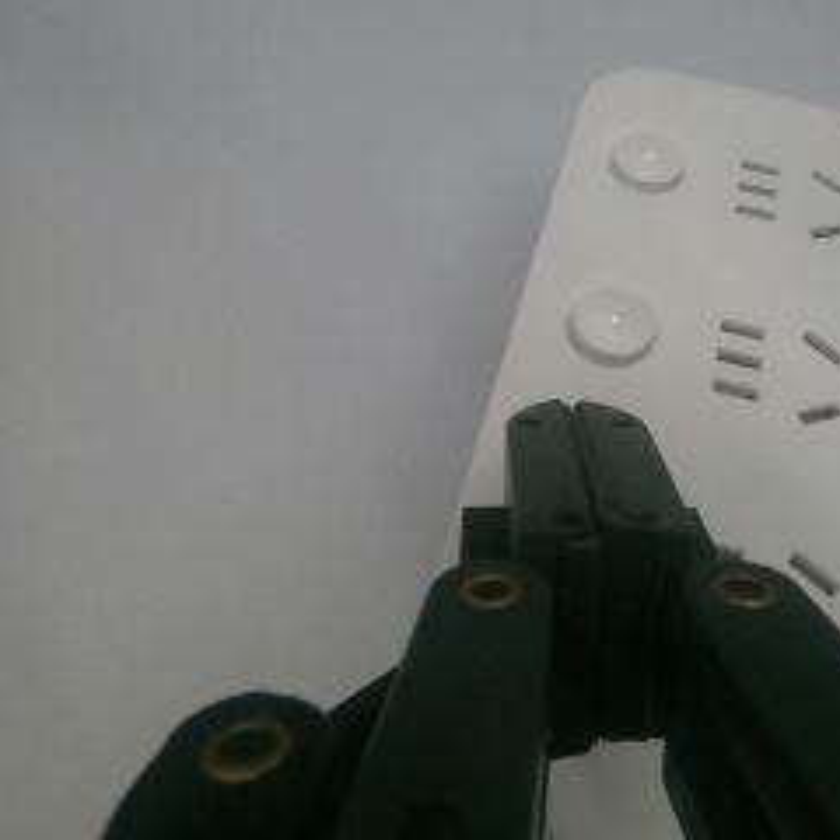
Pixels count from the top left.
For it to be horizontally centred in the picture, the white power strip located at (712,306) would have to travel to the left.
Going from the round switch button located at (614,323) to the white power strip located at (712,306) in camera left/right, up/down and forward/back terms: 2 cm right, 0 cm up and 1 cm forward.
